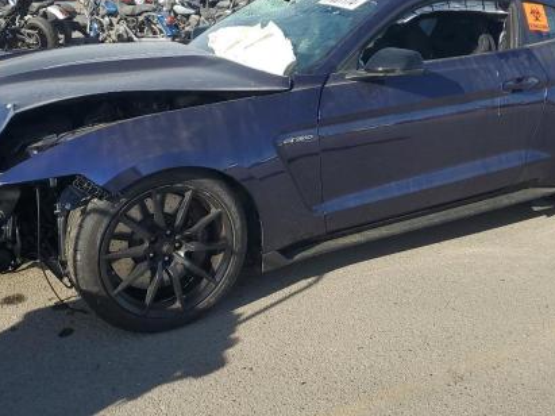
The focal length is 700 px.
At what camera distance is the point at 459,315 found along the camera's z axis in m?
3.54

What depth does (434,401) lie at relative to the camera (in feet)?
9.42

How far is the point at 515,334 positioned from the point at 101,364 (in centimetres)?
192

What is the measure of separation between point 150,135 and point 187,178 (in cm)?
26

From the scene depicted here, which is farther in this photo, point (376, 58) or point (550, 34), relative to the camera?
point (550, 34)

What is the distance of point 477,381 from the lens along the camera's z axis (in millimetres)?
2998

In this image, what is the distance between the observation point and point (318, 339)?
3.33 meters

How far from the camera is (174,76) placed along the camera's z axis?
350 cm

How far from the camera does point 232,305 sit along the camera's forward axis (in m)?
3.65

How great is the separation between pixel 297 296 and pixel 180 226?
0.81m

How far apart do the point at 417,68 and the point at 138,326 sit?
6.15 ft

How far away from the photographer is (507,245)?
172 inches

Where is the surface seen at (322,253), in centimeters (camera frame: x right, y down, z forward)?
(23, 23, 366)

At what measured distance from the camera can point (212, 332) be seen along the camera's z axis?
134 inches

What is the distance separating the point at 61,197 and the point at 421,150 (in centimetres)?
189

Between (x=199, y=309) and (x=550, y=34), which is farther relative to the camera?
(x=550, y=34)

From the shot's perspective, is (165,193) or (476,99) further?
(476,99)

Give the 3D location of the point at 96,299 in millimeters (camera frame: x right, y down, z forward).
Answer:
(-809, 406, 3188)

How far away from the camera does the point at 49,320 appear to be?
349cm

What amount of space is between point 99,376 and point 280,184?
3.92 ft

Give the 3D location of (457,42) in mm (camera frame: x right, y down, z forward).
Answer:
(1088, -1002, 4186)
